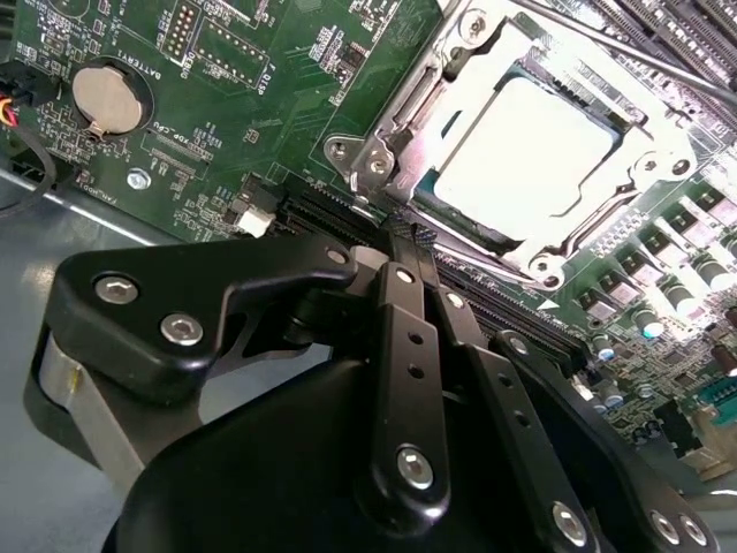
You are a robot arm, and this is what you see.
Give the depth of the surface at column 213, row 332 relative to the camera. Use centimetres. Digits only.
7.4
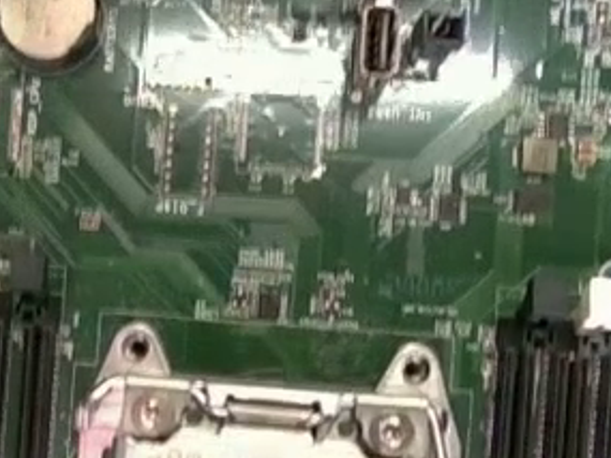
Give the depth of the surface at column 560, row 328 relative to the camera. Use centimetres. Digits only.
16.6
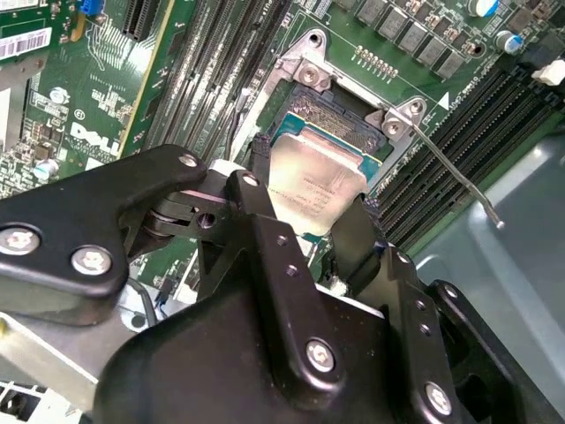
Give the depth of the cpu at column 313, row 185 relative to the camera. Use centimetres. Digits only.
14.9
